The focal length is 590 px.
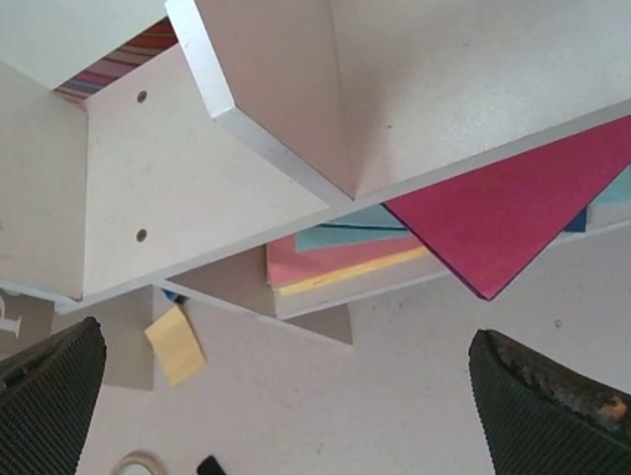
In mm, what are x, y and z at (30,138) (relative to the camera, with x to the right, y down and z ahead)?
(-171, -59, 347)

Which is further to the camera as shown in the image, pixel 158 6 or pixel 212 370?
pixel 212 370

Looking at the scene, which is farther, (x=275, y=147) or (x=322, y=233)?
(x=322, y=233)

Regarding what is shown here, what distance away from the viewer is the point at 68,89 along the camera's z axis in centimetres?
38.4

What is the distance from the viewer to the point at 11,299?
35.0 centimetres

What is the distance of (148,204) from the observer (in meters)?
0.335

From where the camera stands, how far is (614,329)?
421mm

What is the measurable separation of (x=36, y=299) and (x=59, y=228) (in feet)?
0.177

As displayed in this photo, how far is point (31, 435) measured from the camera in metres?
0.106

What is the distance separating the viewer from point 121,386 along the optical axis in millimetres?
589

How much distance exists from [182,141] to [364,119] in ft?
0.383

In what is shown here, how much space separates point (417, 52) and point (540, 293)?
0.841ft

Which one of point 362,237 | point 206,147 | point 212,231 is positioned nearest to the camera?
point 212,231

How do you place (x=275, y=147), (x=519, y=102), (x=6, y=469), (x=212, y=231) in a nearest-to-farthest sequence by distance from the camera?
(x=6, y=469)
(x=275, y=147)
(x=519, y=102)
(x=212, y=231)

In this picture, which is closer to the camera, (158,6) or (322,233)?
(158,6)

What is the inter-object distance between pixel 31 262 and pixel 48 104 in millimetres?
108

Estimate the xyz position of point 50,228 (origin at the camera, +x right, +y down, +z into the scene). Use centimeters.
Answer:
(-15.6, -0.5, 33.8)

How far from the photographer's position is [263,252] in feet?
1.409

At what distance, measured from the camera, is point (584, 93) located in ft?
0.741

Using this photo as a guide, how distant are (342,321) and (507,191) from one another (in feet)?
0.698

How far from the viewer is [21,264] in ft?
1.035

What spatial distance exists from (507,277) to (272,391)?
28.8 centimetres

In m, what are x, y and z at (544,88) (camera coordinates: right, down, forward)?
(0.089, -0.058, 0.235)
